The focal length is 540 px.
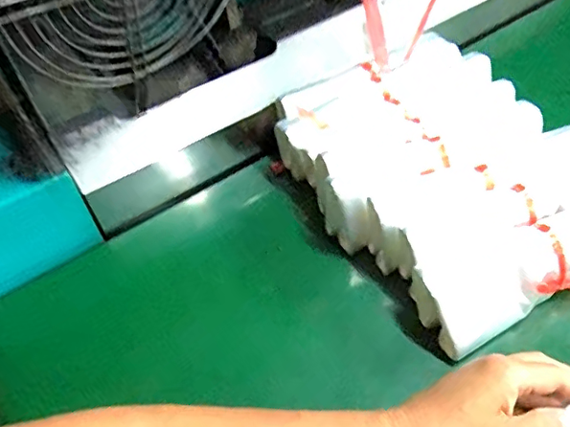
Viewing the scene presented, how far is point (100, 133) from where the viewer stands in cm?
47.8

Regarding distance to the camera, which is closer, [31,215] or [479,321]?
[479,321]

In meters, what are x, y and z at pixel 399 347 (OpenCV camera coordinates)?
(0.101, 0.118, 0.467)

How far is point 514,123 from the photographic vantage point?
470 mm

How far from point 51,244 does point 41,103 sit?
0.120 meters

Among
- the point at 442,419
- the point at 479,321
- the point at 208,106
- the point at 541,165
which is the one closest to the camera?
the point at 442,419

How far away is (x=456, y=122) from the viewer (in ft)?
1.552

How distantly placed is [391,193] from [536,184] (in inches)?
4.57

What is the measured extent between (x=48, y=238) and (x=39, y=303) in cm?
6.4

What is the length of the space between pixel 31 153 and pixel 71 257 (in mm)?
95

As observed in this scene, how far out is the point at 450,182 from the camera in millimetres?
432

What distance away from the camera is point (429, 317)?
0.397 meters

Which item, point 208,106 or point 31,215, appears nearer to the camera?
point 31,215

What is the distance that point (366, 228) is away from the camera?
44.5cm

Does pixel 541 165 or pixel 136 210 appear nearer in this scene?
pixel 541 165

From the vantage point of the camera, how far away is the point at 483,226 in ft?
1.328

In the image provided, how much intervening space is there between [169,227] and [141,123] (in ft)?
0.317

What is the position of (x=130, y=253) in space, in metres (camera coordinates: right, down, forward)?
(-0.141, 0.037, 0.508)

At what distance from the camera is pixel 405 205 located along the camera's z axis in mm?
420

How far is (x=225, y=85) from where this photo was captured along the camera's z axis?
20.21 inches

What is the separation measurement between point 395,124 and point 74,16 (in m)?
0.262

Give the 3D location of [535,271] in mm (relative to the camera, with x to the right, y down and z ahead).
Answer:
(183, 42, 384)

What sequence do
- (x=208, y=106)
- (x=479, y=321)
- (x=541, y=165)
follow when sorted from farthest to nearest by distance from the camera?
1. (x=208, y=106)
2. (x=541, y=165)
3. (x=479, y=321)
